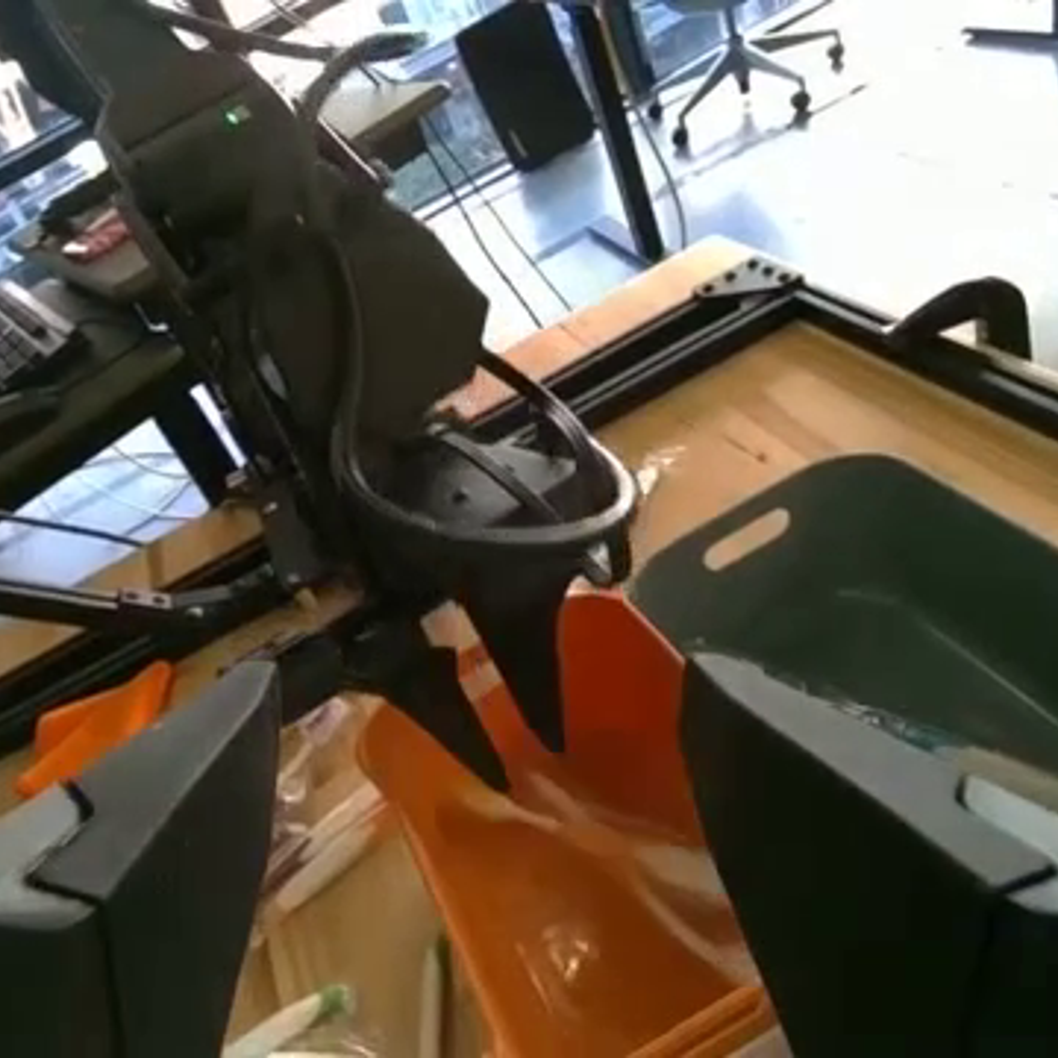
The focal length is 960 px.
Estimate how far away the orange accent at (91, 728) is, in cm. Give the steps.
Real size ≈ 10.2 cm
Endpoints: (36, 757), (172, 688)
Size in the image = √((172 − 36)² + (757 − 688)²) = 153 px
Depth = focal length × real size / size in the image = 960 × 10.2 / 153 = 64.0 cm
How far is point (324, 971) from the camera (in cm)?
45.0
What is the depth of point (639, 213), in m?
2.647
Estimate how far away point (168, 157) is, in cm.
32.3
